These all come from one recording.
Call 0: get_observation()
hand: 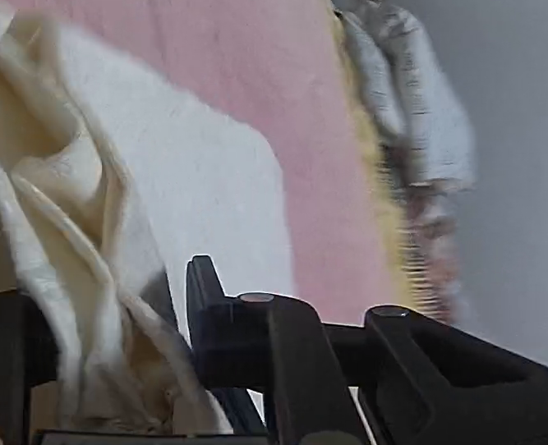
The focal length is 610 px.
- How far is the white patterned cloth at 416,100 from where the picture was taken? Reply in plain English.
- It's about 1.0 m away.
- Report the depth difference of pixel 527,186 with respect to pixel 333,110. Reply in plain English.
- Pixel 527,186 is farther by 1.4 m.
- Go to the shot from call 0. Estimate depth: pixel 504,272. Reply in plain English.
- The camera is 2.1 m from pixel 504,272.
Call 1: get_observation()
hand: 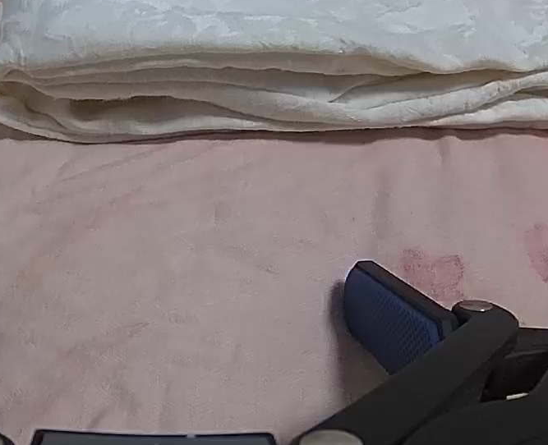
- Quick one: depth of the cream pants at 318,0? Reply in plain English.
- Maybe 0.2 m.
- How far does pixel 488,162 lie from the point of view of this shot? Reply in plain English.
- 0.2 m from the camera.
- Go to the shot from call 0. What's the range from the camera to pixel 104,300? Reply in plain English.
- Roughly 0.1 m from the viewpoint.
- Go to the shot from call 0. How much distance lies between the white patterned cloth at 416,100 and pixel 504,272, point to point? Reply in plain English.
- It's about 1.3 m.
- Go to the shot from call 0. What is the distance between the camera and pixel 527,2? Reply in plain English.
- Its depth is about 2.1 m.
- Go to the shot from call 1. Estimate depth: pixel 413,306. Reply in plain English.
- The depth is 0.1 m.
